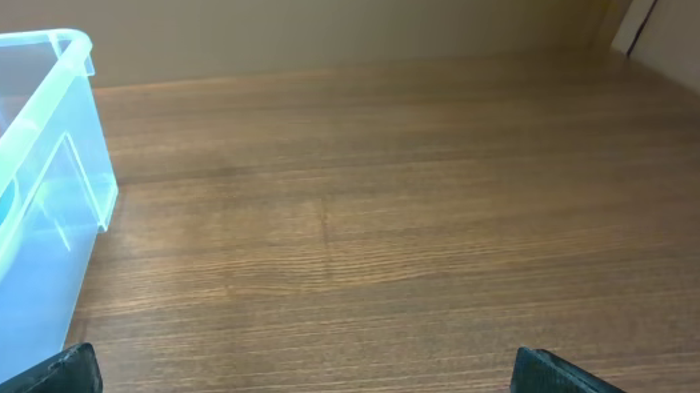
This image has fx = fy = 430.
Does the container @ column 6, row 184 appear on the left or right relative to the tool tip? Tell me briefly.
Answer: Left, I think.
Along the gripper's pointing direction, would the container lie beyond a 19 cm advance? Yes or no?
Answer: No
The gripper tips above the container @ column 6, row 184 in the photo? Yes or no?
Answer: No.
